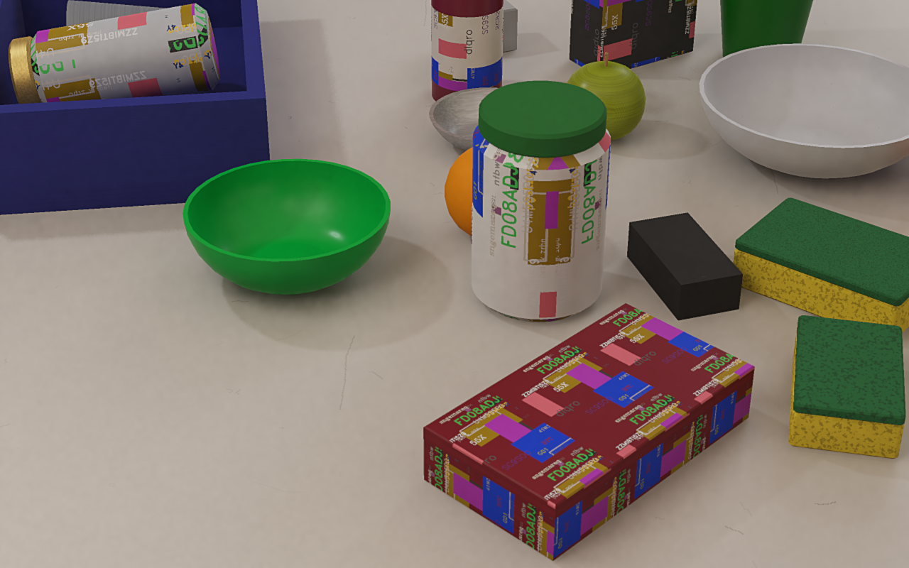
| the jar located at column 540, row 200 camera depth | 93 cm |
| the spot at pixel column 510, row 454 camera depth | 82 cm |
| the spot at pixel column 219, row 472 camera depth | 86 cm |
| the box located at column 586, row 428 camera depth | 84 cm |
| the spot at pixel column 452, row 154 camera depth | 117 cm |
| the sponge located at column 847, row 387 camera depth | 88 cm |
| the spot at pixel column 340, row 217 depth | 106 cm |
